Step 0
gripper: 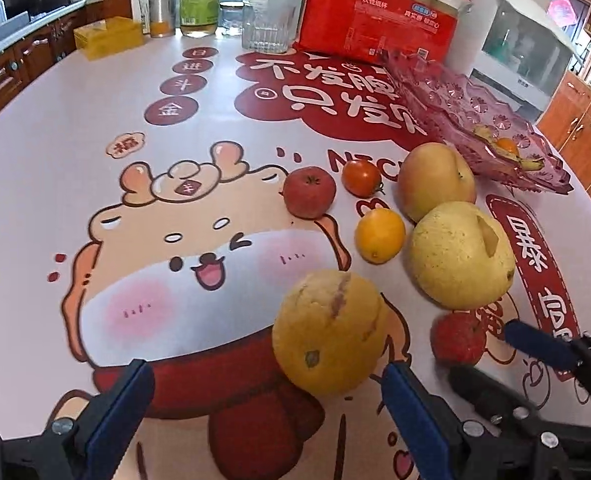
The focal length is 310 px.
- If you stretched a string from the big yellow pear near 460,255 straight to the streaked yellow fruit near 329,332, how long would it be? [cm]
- around 9.0cm
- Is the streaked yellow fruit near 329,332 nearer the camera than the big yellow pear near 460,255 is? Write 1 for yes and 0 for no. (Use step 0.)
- 1
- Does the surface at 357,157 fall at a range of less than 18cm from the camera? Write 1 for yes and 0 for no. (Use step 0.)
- 0
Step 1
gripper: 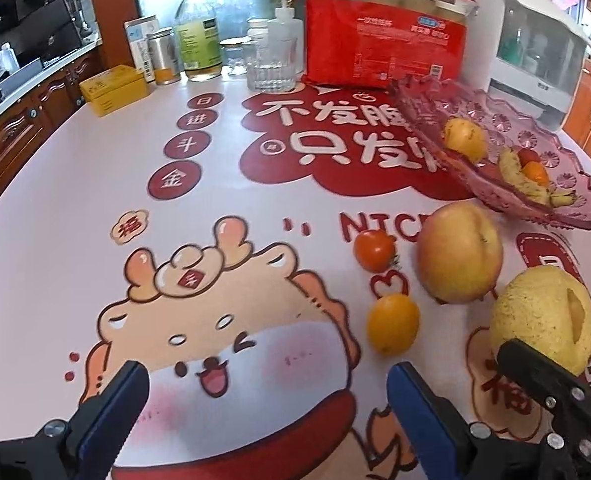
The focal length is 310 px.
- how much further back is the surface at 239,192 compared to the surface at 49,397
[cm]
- around 13.1cm
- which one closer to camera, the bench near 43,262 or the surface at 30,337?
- the surface at 30,337
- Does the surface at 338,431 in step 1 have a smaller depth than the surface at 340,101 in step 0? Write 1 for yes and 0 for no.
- 1
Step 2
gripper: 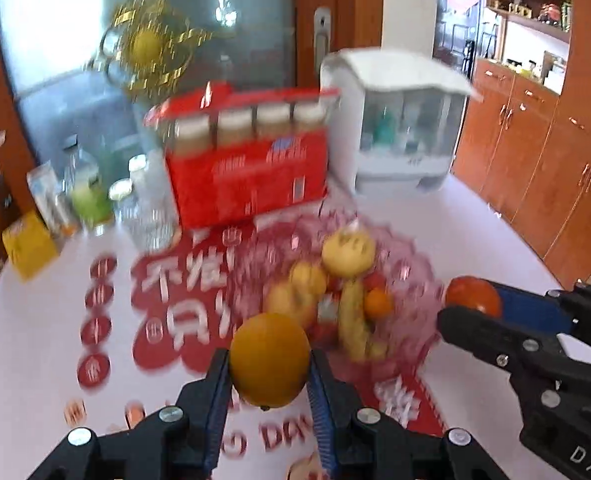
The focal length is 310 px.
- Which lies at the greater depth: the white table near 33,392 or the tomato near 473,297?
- the white table
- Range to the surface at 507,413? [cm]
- around 29.3cm
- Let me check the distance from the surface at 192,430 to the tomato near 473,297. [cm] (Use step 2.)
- around 12.5cm
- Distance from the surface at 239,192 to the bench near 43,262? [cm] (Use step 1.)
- around 19.7cm
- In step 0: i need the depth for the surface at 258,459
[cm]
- around 11.4cm
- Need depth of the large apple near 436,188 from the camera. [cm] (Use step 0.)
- around 19.1cm
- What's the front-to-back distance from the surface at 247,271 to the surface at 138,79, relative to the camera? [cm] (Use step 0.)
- around 14.3cm
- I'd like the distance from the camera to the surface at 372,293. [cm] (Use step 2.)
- around 38.7cm
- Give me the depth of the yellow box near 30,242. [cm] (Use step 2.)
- around 44.3cm
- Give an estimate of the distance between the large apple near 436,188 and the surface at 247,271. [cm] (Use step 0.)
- around 13.6cm
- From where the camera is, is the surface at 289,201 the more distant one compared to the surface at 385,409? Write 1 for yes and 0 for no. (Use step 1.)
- 1
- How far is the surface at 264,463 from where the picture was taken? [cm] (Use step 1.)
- around 12.7cm
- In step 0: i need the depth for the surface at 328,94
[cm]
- around 34.8cm
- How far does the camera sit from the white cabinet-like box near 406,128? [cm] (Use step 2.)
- around 53.8cm
